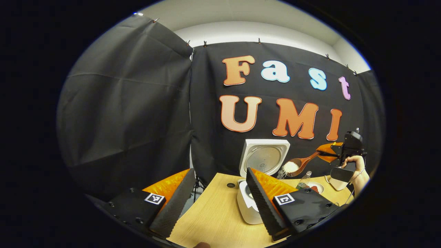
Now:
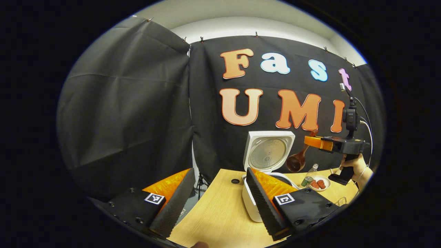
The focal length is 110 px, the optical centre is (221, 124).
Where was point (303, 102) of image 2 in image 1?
[300, 111]
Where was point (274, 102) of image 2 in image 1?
[272, 110]
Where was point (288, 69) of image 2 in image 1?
[287, 78]
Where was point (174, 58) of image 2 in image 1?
[177, 62]
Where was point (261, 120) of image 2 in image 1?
[258, 128]
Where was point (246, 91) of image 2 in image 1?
[246, 99]
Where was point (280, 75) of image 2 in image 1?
[279, 84]
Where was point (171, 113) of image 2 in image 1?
[171, 117]
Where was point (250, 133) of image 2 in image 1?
[246, 140]
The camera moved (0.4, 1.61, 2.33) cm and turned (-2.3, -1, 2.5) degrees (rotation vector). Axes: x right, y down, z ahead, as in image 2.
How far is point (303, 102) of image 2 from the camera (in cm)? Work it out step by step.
Same point in image 1: (300, 111)
Lens distortion: too large to triangulate
Depth by eye ≈ 61.5 cm
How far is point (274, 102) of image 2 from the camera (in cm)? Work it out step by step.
Same point in image 1: (272, 110)
Lens distortion: too large to triangulate
Depth by eye ≈ 68.9 cm
